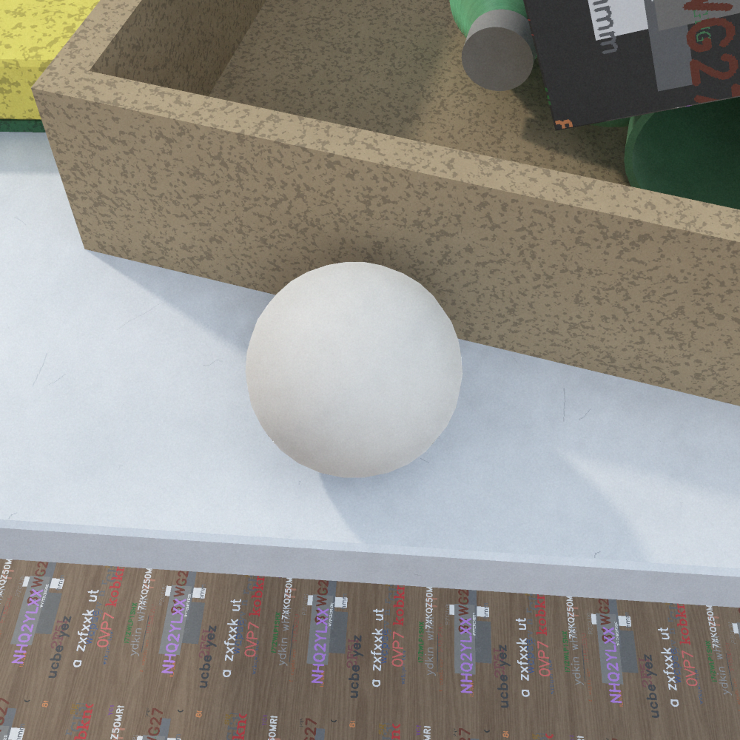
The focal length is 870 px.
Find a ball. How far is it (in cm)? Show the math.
Location: (354, 369)
Opposite edges: (333, 264), (375, 474)
Size in pixels = sqrt((375 - 333)^2 + (474 - 264)^2) = 214 px
Actual size ≈ 6.3 cm
Distance = focal length * actual size / size in pixels = 870 * 6.3 / 214 = 25.6 cm
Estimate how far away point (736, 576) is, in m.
0.28
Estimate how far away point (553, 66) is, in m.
0.27
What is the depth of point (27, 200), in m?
0.35
